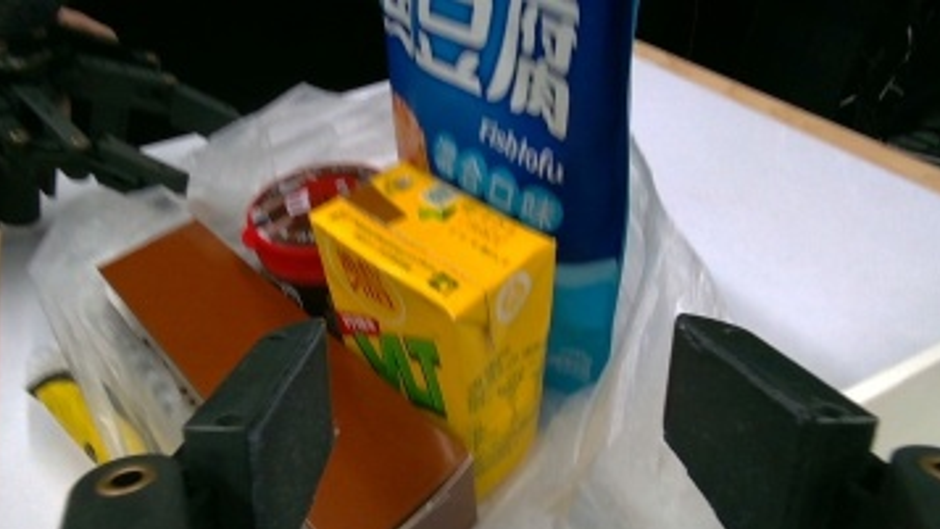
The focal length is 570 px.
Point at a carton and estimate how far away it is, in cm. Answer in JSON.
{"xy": [433, 301], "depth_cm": 14.4}
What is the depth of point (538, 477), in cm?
21.9
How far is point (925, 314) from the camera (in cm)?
27.3
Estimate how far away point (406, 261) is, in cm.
15.4
